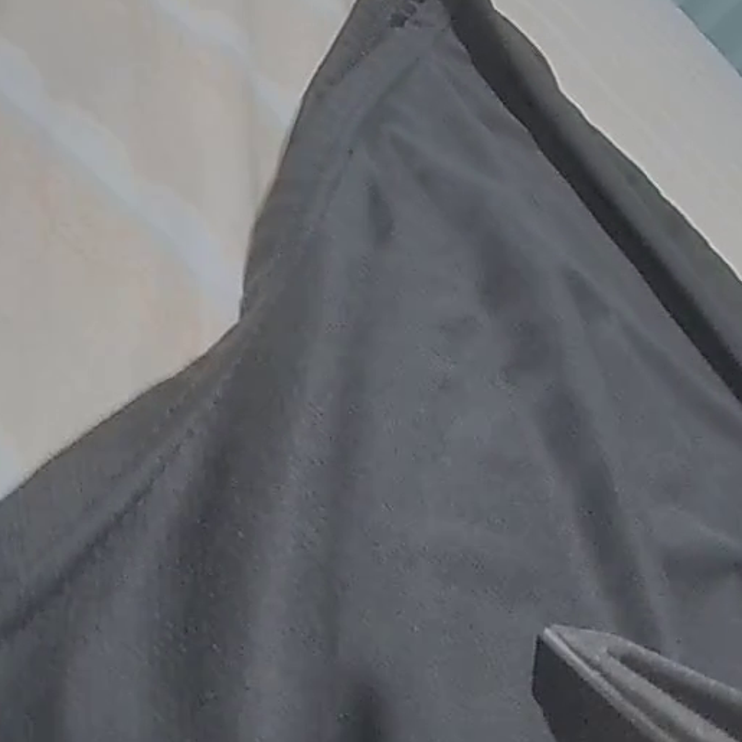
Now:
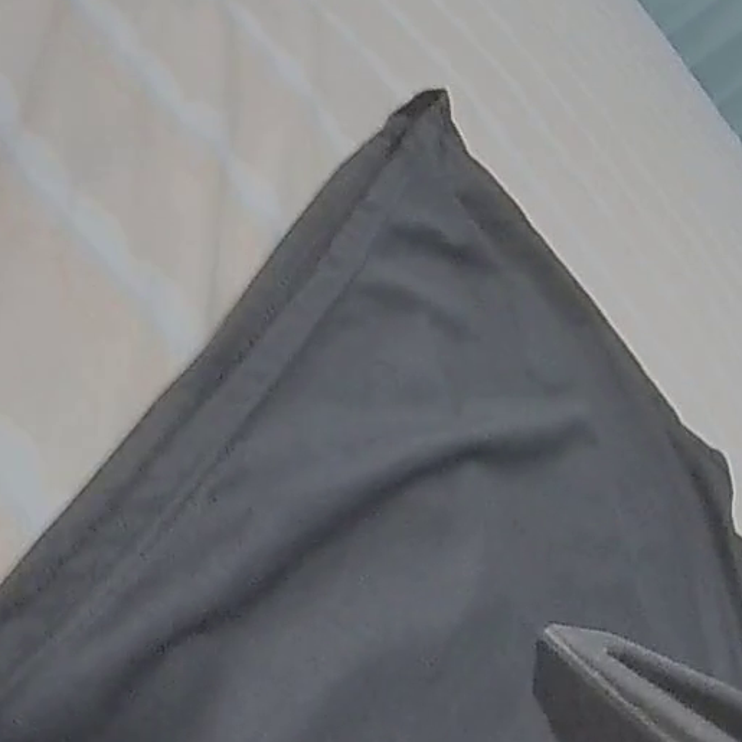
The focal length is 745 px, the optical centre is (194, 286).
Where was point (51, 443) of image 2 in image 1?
[34, 432]
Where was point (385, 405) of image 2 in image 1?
[498, 362]
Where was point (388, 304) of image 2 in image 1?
[475, 239]
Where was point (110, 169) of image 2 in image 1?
[99, 73]
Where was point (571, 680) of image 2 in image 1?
on the gripper
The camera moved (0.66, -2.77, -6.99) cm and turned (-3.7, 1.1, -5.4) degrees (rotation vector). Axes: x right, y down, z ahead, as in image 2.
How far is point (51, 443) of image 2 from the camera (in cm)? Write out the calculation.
In image 1: (34, 432)
Lens distortion: small
With the camera's turn undone = (34, 432) rotated by (3.7, -1.1, 5.4) degrees = (10, 367)
Disparity in y = 367 − 443 = -76 px
Pixels from centre = 367 − 286 = 81 px
Depth = (focal length × move down − pixels from centre × move ahead) ÷ disparity = (745 × (-2.77) − 81 × (-6.99)) ÷ (-76) = (-2063.65 − (-566.19)) ÷ (-76) = -1497.46 ÷ (-76) = 19.7 cm
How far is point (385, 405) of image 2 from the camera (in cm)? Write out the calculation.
In image 1: (498, 362)
Lens distortion: too large to triangulate
Depth ≈ 26.3 cm
